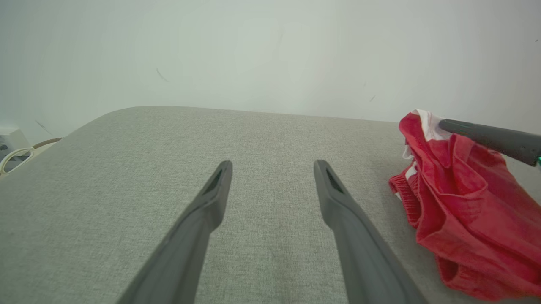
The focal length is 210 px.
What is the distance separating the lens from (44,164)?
247 mm

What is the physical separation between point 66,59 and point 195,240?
694mm

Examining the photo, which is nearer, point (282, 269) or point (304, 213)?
point (282, 269)

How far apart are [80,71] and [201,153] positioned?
51.0cm

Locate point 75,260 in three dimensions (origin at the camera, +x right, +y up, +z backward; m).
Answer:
(-0.145, -0.087, -0.148)

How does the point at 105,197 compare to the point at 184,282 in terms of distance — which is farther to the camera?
the point at 105,197

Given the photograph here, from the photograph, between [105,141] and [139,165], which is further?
[105,141]

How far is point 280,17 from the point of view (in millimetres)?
444

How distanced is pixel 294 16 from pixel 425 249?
465 millimetres

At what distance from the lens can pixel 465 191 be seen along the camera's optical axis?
14.1 cm

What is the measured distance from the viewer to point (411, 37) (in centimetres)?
45.0

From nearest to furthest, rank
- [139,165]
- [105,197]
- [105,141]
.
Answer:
[105,197] → [139,165] → [105,141]

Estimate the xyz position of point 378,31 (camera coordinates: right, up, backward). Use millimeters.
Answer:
(247, 255, -448)

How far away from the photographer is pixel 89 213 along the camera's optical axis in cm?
18.3

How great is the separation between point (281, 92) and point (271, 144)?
0.901 ft

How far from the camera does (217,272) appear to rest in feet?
0.485

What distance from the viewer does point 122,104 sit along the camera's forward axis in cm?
54.9

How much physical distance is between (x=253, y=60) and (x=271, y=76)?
0.188 feet

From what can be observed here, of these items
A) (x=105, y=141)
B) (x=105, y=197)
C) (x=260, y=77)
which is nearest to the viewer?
(x=105, y=197)

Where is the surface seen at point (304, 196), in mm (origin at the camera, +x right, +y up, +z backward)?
(37, -51, -205)

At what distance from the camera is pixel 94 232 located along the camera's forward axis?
0.168 metres

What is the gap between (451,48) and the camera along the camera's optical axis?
17.89 inches

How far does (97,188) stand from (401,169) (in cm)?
34.0
